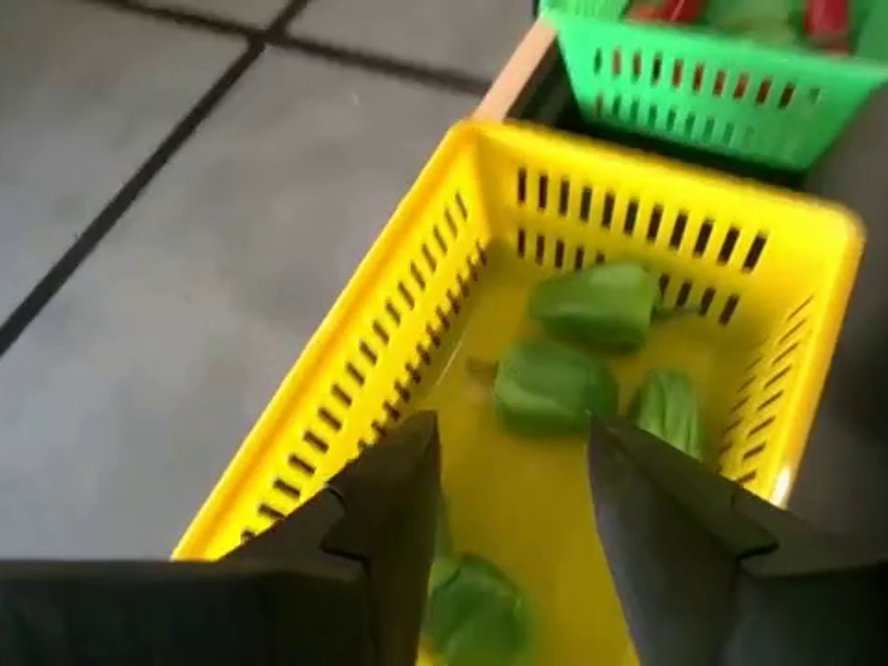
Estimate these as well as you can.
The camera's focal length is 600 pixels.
Q1. In a left-right flipped copy of this image, is the gripper to the left or right of the small green pepper seen at <666, 415>?
A1. right

Q2. Hand placement for shoving the small green pepper seen at <666, 415> away from the gripper: left or right side of it, from the camera's view?
A2. left

